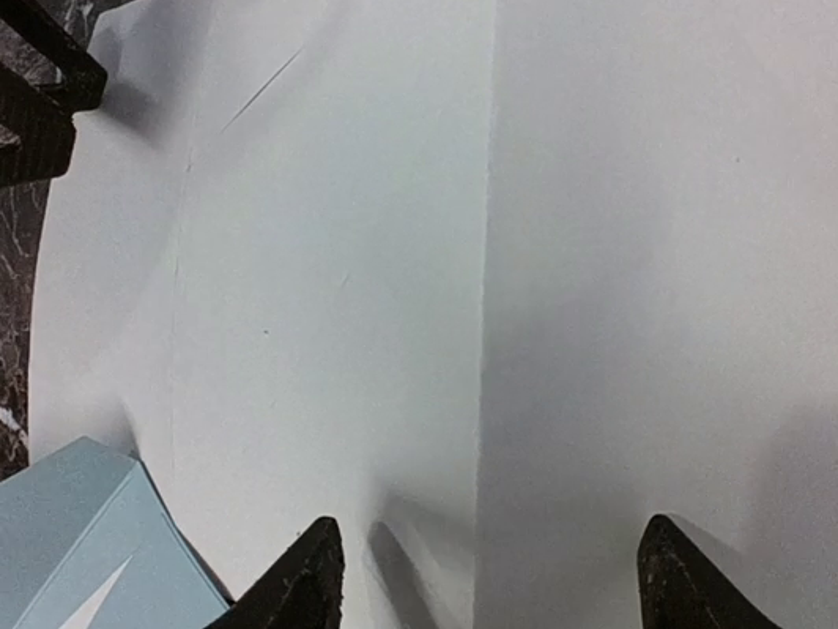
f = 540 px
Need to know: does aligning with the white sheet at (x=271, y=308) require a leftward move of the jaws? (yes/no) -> yes
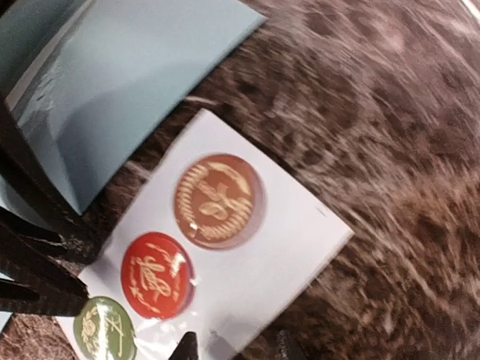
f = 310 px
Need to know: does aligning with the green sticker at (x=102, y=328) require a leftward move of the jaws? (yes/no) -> yes
